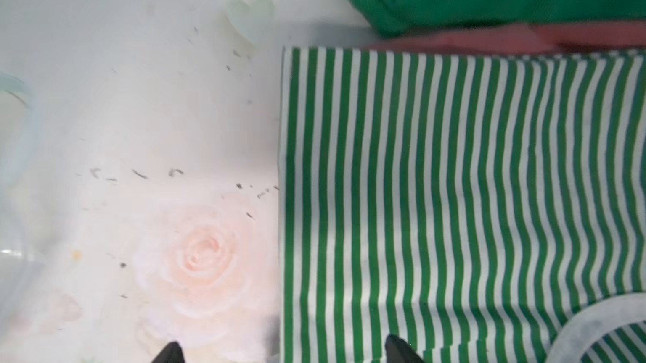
Work out how the tool tip must move in its own frame to touch the red cloth seen at x=575, y=37. Answer in mm. -> 182 millimeters to the right, 88 millimeters up and 136 millimeters forward
From the wrist cam's point of view, where is the green-and-white striped garment seen at x=480, y=201 relative to the gripper's aim, horizontally and vertically? Answer in mm. -> 115 millimeters to the right and 7 millimeters up
Along the gripper's pointing direction, how far is the fingertip plane from the green-and-white striped garment seen at x=480, y=201? Answer in mm. -> 83 millimeters
